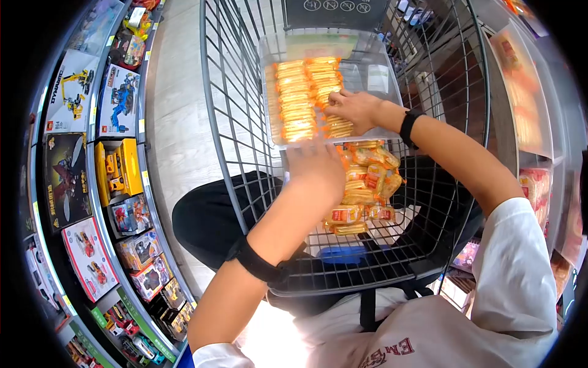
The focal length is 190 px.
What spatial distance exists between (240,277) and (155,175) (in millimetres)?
1248

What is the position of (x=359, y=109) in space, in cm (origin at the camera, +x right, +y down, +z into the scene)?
(10.9, -17.7, 36.6)

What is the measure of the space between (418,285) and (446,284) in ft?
1.38

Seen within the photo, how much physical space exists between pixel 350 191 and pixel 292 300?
0.912 feet

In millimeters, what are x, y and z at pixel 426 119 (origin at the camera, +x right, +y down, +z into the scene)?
(191, -118, 243)

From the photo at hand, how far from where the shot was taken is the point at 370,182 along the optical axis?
452 mm

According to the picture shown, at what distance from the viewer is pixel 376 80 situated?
0.49 m

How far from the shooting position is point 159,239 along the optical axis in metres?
0.87

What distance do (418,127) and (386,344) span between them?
12.76 inches

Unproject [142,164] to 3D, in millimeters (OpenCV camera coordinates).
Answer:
(-953, -165, 769)

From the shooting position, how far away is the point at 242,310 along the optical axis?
168mm

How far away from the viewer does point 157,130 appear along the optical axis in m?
0.89

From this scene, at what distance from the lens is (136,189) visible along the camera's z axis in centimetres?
71.9

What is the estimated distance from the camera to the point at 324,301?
368mm

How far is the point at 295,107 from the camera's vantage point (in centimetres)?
45.4

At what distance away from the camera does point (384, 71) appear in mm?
470
